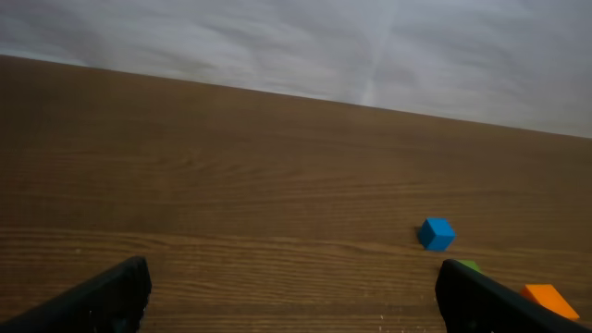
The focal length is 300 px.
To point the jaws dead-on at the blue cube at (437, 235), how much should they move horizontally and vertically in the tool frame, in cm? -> 15.4 right; 14.6 down
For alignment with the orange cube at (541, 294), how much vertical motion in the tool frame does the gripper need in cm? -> 11.9 down
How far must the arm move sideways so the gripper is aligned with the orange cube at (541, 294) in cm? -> 19.1 right
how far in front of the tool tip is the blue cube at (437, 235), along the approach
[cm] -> 20.8
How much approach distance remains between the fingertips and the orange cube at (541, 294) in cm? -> 10.5
